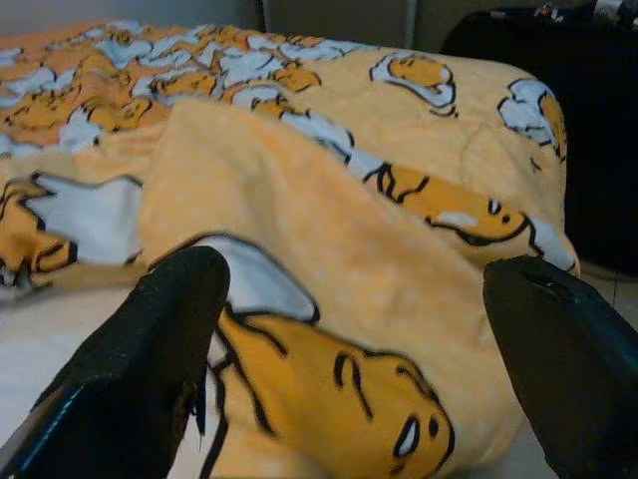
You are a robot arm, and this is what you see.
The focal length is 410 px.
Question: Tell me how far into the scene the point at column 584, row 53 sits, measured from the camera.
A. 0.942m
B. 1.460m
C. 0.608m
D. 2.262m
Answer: A

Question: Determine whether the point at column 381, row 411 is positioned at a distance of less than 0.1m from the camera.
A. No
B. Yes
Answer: A

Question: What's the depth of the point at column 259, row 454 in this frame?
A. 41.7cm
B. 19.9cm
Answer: B

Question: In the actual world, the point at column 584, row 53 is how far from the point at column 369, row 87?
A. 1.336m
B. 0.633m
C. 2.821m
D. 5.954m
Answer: B

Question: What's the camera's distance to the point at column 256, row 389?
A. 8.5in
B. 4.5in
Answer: A

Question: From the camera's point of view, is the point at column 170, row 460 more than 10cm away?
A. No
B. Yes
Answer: A

